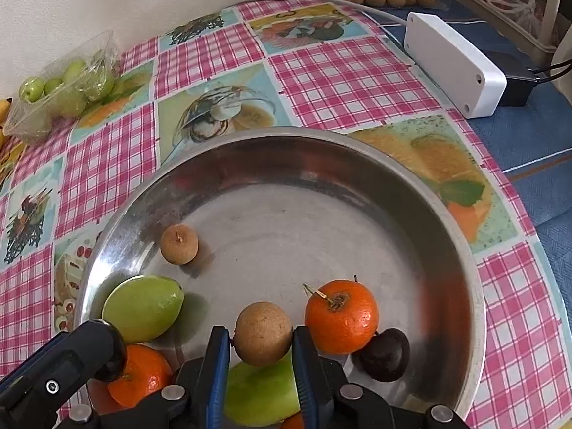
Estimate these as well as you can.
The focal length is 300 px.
To push the dark plum out of the shot without it ever being centred, should the camera turn right or left? left
Would lifting the white box located at (454, 62) straight up in the picture leave it on the left side of the image? no
From the camera's view, would pushing the loose longan located at (179, 243) on its right side make it slide toward the dark plum? no
If two balls were rolled at equal speed straight from the camera, one to the small brown longan located at (262, 334) and one to the loose longan located at (179, 243), which object would be hit later, the small brown longan located at (262, 334) or the loose longan located at (179, 243)? the loose longan
Scanning the photo from top to bottom, do you reach the loose longan located at (179, 243) before the small brown longan located at (262, 334)? yes
From the point of view of a person staring straight into this camera, is the round steel tray located at (451, 243) toward their right or left? left
